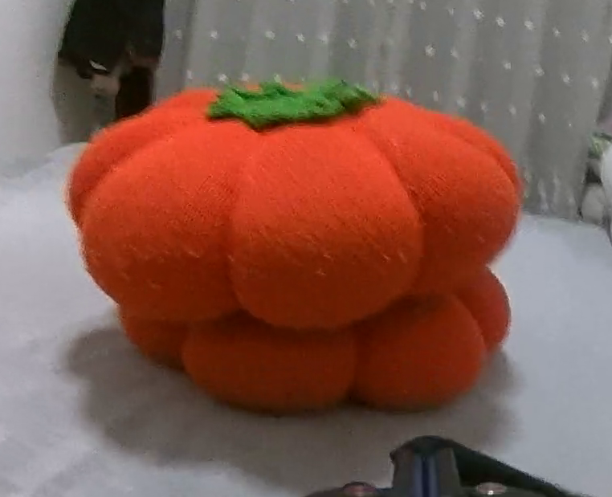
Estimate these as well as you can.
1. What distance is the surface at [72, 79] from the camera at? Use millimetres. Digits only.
2533
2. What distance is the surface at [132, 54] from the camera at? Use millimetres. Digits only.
2444
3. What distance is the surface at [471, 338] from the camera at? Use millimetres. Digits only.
491
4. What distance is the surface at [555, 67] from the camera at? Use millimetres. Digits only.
2244
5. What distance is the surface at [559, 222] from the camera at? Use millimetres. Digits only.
1422
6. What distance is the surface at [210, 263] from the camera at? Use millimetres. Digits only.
376
